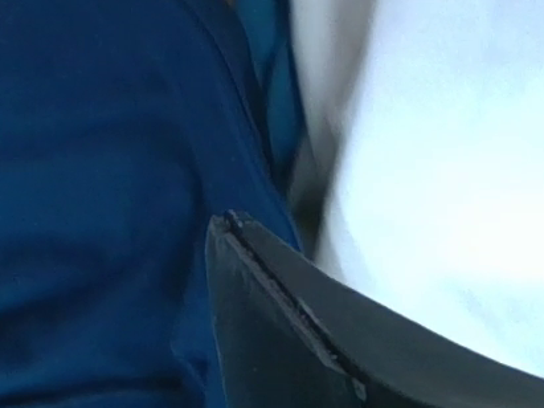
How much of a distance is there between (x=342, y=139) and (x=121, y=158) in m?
0.081

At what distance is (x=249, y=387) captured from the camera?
0.383ft

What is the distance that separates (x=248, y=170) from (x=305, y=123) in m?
0.024

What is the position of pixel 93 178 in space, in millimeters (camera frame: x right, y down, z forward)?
(-56, -8, 265)

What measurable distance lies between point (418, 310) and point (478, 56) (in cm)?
6.5

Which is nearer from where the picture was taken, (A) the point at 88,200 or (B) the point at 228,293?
(B) the point at 228,293

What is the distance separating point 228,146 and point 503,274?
7.8 cm

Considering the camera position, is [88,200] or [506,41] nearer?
[506,41]

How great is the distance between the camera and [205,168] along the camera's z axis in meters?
0.261

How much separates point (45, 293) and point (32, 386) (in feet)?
0.109

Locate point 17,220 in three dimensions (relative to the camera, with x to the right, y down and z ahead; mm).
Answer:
(-82, 6, 269)

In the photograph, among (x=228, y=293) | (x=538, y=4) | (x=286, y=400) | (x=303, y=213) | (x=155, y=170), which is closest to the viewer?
(x=286, y=400)

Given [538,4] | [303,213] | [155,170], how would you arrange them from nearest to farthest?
[538,4] → [303,213] → [155,170]

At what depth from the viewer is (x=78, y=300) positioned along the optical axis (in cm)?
28.0

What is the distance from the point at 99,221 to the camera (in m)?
0.270

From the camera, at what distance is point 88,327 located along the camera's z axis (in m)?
0.281

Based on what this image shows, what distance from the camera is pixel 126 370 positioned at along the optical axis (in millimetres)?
286

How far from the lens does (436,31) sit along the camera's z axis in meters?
0.200

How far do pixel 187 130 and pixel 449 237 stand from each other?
0.269 feet

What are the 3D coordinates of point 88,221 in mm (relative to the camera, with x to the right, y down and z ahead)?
(-59, 6, 270)

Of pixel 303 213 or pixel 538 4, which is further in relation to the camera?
pixel 303 213

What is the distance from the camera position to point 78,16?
247 millimetres

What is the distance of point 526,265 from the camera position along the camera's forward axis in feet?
0.742
